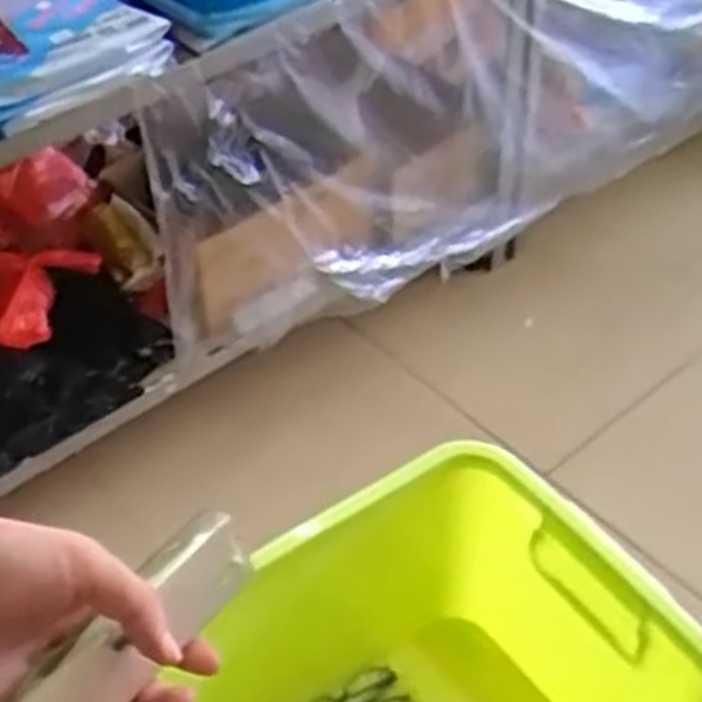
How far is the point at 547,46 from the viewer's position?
218.1 centimetres

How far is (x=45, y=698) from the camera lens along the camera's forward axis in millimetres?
450

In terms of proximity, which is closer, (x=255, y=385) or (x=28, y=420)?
(x=28, y=420)

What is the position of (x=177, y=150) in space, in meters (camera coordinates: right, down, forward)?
(-0.272, -0.313, 1.572)

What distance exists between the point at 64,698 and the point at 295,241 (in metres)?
1.405

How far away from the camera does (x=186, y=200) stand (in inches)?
62.03

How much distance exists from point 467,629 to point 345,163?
36.27 inches

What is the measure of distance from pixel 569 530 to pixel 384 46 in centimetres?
98.0

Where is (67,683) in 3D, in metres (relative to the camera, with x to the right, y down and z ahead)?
(-0.125, 0.146, 0.454)

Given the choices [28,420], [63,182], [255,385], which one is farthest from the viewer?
[255,385]

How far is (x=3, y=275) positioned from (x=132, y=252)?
0.229m

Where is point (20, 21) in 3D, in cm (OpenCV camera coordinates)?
(-47.3, -47.1, 141.7)

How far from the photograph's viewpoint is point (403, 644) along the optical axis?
1278 millimetres

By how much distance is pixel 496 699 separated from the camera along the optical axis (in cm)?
123.1

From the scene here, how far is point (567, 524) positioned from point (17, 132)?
33.40 inches

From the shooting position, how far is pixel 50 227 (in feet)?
5.953

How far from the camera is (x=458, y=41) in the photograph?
204.1 centimetres

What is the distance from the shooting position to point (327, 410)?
7.057ft

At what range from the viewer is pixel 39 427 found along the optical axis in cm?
169.9

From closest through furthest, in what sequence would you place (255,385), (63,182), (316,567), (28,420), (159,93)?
(316,567) < (159,93) < (28,420) < (63,182) < (255,385)

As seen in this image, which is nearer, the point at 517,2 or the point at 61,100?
the point at 61,100

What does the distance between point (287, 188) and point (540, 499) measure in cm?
84.9

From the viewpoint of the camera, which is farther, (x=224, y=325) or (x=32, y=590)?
(x=224, y=325)
